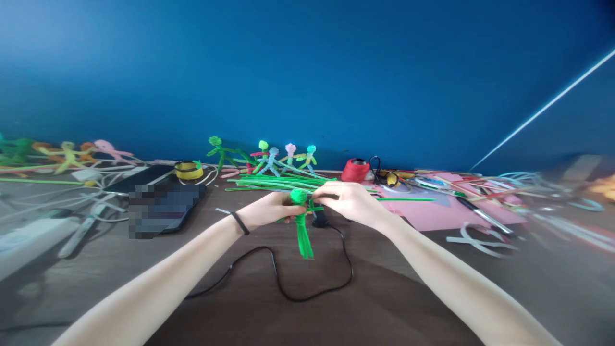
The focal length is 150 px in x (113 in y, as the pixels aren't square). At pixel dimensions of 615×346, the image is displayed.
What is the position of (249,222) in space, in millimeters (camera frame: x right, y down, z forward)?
(-70, 85, 203)

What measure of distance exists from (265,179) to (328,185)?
0.248m

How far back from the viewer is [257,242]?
27.8cm

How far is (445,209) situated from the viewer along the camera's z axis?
15.46 inches

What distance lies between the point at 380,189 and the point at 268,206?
1.212ft

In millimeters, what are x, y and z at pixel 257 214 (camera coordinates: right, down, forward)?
(-60, 71, 205)

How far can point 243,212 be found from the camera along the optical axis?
0.208m

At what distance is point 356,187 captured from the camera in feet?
0.736

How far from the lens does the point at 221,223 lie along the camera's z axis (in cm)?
19.5

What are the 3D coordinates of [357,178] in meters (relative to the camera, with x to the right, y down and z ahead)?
(0.162, 0.015, 0.450)

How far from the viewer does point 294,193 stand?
0.249 metres

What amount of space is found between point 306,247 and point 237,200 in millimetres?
225

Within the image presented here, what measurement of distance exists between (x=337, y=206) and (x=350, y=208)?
0.022 m

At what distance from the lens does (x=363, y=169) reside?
0.434 metres

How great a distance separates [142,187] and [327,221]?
1.561ft

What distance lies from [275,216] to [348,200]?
107mm

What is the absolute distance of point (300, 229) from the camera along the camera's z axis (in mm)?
251

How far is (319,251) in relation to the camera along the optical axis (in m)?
0.275
